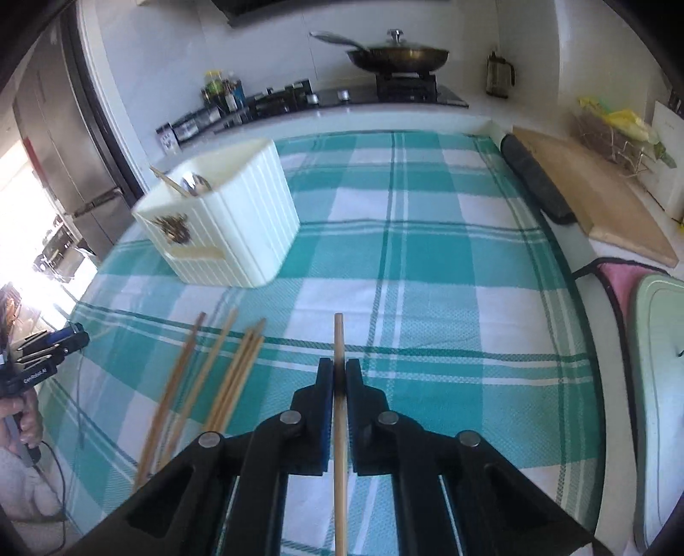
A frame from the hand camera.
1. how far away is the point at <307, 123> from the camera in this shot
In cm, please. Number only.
52.9
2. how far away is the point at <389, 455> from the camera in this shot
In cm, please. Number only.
6.2
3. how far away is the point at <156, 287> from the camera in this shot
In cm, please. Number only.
32.4
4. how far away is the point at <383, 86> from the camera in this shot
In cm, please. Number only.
58.7
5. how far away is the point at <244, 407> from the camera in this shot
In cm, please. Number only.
20.2
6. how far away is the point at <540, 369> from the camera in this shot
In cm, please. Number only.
17.0
